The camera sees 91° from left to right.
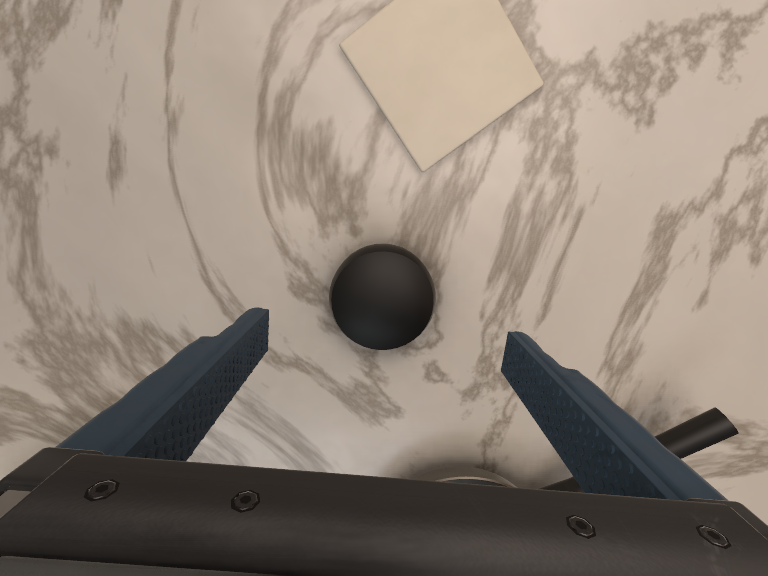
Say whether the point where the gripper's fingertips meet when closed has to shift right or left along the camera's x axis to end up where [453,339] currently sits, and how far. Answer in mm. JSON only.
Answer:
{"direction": "right", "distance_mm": 59}

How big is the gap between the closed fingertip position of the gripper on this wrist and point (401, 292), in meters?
0.08

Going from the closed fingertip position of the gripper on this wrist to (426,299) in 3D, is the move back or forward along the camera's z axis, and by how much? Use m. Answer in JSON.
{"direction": "forward", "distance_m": 0.085}

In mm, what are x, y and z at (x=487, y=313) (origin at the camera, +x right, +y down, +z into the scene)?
(89, 22, 325)

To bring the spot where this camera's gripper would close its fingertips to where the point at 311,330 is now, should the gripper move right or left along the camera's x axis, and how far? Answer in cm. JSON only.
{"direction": "left", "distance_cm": 6.5}

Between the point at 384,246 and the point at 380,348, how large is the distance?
81mm

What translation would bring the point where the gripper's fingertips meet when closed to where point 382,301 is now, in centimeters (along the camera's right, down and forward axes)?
(-0.3, -1.9, 8.0)

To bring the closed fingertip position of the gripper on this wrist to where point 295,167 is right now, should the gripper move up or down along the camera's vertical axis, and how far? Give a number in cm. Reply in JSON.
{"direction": "up", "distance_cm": 12.3}

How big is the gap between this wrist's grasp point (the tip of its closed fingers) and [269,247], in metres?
0.15

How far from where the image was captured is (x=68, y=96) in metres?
0.28

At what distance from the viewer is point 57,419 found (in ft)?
1.13

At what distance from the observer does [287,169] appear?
0.30 m

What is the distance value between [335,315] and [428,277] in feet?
0.26

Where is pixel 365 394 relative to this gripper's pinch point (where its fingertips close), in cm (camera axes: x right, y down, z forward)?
(-1.9, 6.8, 13.5)

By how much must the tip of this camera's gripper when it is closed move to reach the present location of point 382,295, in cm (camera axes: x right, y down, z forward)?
(-0.3, -2.3, 7.9)

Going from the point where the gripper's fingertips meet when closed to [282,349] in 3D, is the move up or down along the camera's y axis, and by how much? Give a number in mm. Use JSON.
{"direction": "down", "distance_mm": 25}

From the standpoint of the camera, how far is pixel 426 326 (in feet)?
0.99

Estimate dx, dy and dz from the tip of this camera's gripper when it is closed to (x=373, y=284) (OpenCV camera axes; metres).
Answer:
(-0.010, -0.031, 0.077)

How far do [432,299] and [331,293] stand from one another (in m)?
0.08

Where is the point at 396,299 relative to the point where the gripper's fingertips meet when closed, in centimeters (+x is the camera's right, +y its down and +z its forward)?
(0.8, -2.0, 8.0)
